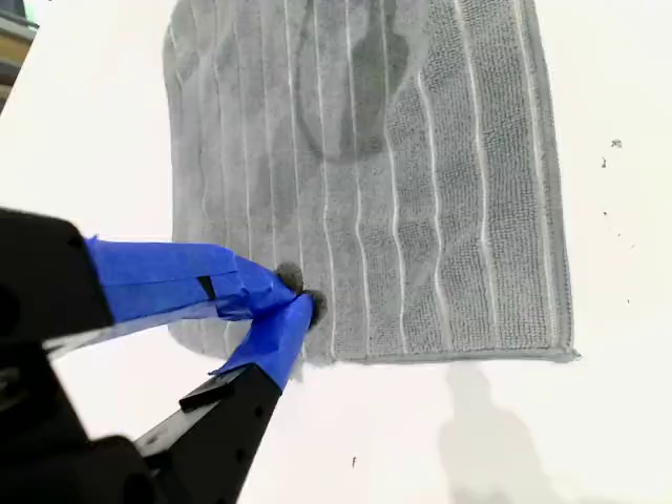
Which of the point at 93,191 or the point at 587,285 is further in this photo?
the point at 93,191

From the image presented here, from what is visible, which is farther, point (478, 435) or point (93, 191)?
point (93, 191)

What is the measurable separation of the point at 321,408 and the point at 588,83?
0.206 metres

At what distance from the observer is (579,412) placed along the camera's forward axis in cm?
19.1

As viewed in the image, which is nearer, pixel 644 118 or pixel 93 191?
pixel 644 118

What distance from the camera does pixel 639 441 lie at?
17.9 centimetres

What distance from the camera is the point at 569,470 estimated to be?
0.630 feet

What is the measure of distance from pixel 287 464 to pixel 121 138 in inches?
13.54

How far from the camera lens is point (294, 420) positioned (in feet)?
0.917

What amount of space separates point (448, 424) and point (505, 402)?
0.030m

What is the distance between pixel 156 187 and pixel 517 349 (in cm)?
32.4

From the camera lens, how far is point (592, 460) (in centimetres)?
18.7

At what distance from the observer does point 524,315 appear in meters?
0.205

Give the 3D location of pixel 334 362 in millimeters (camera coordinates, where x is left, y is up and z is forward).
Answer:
(3, -62, 266)

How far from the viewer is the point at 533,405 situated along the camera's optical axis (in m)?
0.201

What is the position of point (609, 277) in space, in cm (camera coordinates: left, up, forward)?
(-10.5, -1.0, 18.6)

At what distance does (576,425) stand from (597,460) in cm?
1.4

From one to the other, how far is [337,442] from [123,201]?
0.314m

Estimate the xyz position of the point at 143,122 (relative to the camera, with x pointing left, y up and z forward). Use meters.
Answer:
(0.178, 0.117, 0.431)

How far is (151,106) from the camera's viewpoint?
1.384 feet

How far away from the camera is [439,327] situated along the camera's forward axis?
0.745 feet
